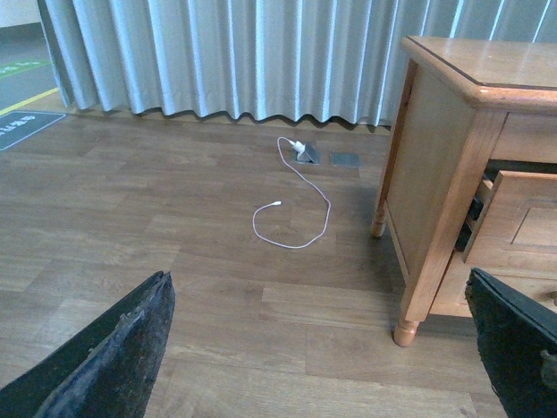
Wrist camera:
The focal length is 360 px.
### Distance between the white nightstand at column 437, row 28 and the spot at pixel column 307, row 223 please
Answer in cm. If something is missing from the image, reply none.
none

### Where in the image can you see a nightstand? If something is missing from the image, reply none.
column 440, row 174

